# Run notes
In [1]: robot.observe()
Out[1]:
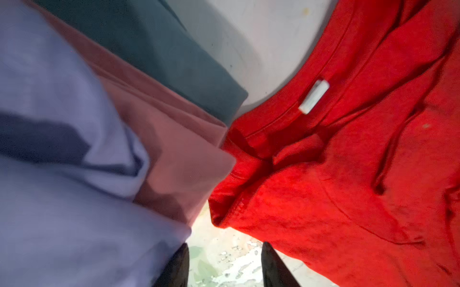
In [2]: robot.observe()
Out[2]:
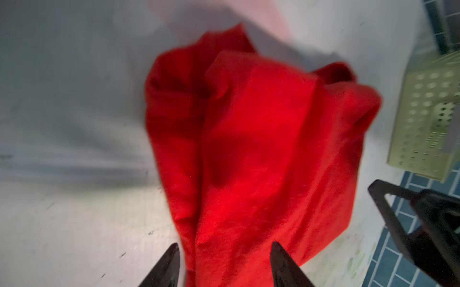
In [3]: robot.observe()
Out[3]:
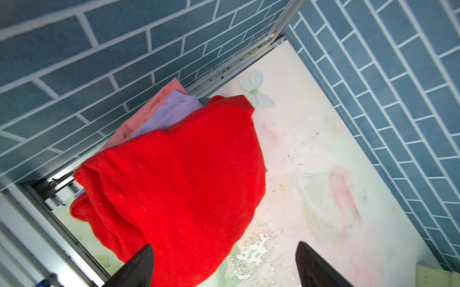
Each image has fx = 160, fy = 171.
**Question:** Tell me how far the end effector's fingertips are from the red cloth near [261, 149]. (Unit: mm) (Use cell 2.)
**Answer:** 65

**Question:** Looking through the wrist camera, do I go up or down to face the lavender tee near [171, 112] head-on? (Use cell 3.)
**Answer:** up

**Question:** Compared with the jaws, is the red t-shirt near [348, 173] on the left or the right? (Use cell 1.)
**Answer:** right

